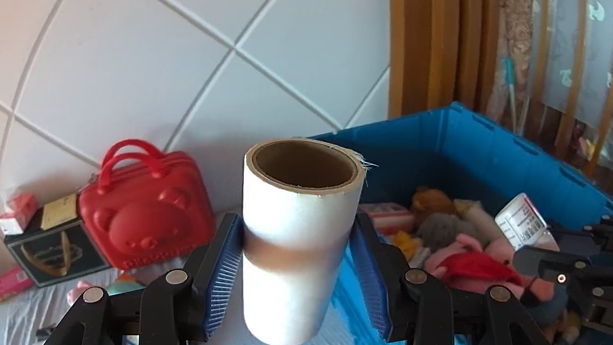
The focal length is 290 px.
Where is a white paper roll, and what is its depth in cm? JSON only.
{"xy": [301, 191], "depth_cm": 8.8}
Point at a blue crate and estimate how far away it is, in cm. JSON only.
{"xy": [451, 150], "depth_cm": 62.9}
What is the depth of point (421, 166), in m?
0.65
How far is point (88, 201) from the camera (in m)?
0.50
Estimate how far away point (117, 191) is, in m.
0.52
